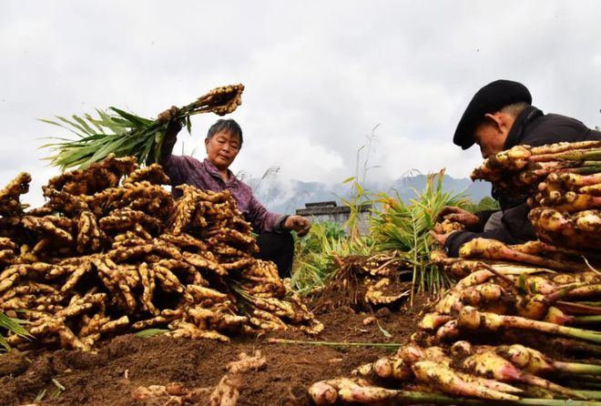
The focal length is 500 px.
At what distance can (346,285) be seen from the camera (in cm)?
396

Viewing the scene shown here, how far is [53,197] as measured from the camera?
2316mm

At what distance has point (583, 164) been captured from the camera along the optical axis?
4.61ft

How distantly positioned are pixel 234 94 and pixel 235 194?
167 centimetres

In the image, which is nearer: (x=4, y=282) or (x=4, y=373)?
(x=4, y=373)

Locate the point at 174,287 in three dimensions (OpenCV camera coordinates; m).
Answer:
(-0.58, 0.39, 2.29)

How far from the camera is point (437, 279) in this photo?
3.78 metres

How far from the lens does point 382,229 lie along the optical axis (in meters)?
4.54

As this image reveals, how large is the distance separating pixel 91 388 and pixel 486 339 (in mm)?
1282

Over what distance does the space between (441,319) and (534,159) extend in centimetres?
57

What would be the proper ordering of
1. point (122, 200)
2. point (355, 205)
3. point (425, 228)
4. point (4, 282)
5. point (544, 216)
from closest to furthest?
point (544, 216) → point (4, 282) → point (122, 200) → point (425, 228) → point (355, 205)

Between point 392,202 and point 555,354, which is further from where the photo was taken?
point 392,202

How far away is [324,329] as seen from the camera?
3.04m

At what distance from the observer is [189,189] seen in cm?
271

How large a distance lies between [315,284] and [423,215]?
1197mm

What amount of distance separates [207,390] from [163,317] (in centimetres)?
77

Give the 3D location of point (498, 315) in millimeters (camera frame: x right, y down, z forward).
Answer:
(507, 288, 1270)

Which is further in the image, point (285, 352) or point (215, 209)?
point (215, 209)

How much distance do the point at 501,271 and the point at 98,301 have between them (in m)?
1.64

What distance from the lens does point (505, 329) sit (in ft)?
4.09

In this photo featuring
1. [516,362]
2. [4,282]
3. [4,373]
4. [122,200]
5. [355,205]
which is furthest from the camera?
[355,205]

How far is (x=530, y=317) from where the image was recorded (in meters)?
1.28

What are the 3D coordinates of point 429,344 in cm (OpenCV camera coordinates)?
(36, 40, 139)
